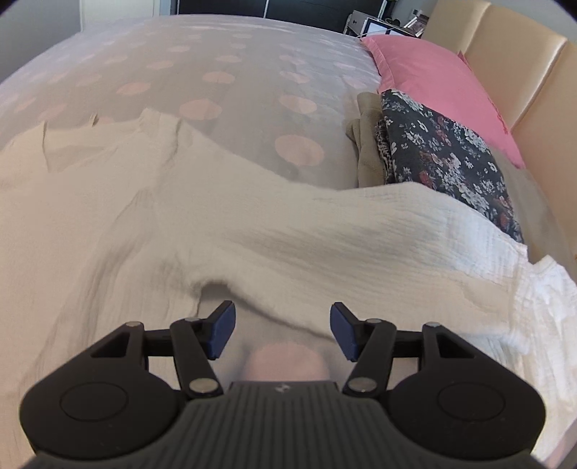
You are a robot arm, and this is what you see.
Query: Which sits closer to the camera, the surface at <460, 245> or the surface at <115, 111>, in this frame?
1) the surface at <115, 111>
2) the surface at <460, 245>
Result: 2) the surface at <460, 245>
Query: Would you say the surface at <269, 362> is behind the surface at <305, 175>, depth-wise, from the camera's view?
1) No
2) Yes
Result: 1) No
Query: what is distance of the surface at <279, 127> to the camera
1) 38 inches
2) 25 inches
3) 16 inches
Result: 3) 16 inches
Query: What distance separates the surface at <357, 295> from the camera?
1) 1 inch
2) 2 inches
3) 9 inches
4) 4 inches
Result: 3) 9 inches
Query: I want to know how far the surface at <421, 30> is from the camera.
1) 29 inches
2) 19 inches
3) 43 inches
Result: 3) 43 inches
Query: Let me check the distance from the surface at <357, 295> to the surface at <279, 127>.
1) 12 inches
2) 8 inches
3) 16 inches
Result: 1) 12 inches
